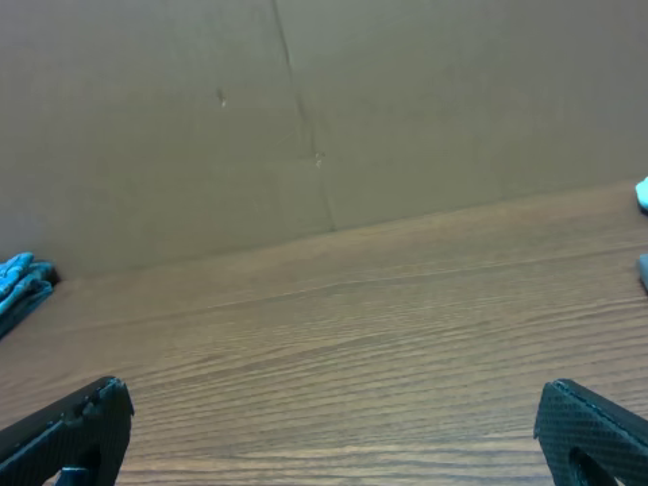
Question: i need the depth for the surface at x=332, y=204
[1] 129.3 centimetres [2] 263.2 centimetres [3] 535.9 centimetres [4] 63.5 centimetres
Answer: 4

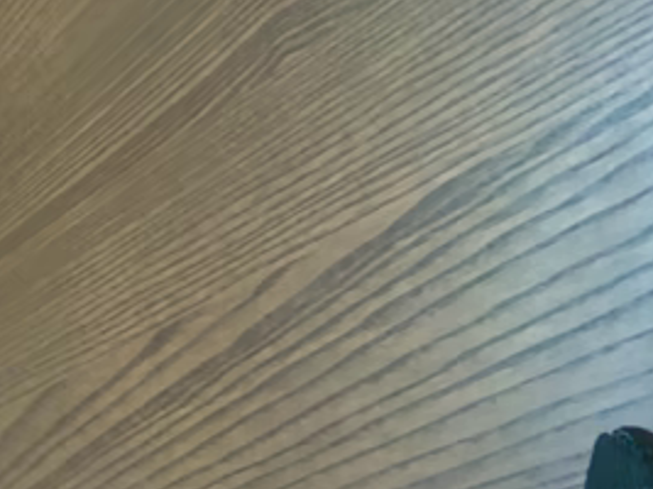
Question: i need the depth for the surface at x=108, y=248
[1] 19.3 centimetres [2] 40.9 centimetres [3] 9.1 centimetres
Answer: 2

